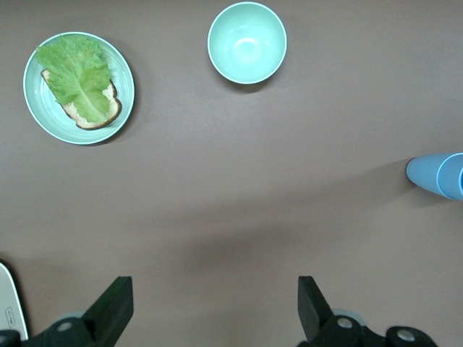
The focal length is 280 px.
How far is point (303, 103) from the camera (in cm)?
53.7
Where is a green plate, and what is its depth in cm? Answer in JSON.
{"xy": [45, 110], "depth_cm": 52.2}
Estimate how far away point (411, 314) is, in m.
0.594
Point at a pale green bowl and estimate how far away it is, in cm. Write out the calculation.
Location: (247, 39)
Edges: (207, 42), (286, 42)
Apparent span = 286 − 207 = 79 px
Actual span ≈ 13.6 cm
Depth = focal length × actual span ÷ apparent span = 280 × 13.6 ÷ 79 = 48.2 cm
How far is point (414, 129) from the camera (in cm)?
54.6
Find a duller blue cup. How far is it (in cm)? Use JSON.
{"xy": [436, 173], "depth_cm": 46.2}
